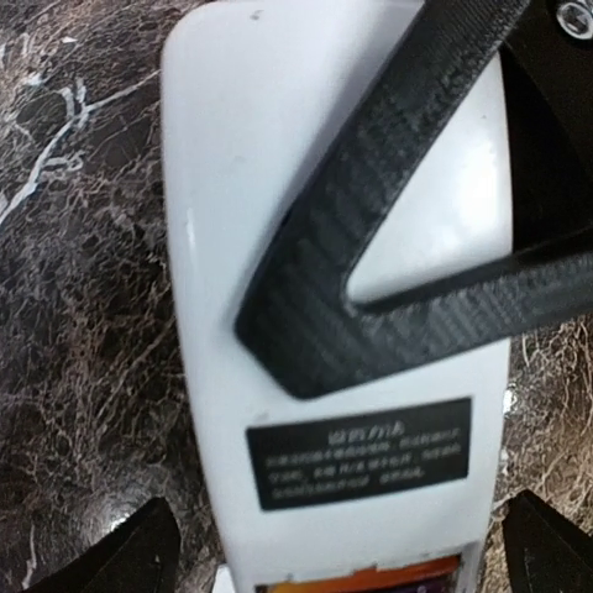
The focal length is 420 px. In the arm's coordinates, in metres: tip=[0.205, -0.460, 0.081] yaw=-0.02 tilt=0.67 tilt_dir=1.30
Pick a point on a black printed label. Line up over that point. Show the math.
Black printed label: pixel (350, 457)
Going straight down, the gripper lands at: (343, 522)
Error right in the image ≈ -0.004 m
Error up in the image ≈ 0.021 m
Image right, in the arm's axes = (cos(yaw), sin(yaw)) = (cos(-0.02), sin(-0.02)) = (1.000, -0.020)
Image up, in the arm's axes = (-sin(yaw), cos(yaw)) = (0.020, 1.000)
Move = error right × image right + error up × image up = -0.004 × (1.000, -0.020) + 0.021 × (0.020, 1.000) = (-0.004, 0.021) m
New position = tip + move = (0.205, -0.460) + (-0.004, 0.021) = (0.201, -0.439) m
Length of the move = √((-0.004)² + 0.021²) = 0.021 m
Lined up before the move (within 0.02 m)? 0.021 ≥ 0.02, so no
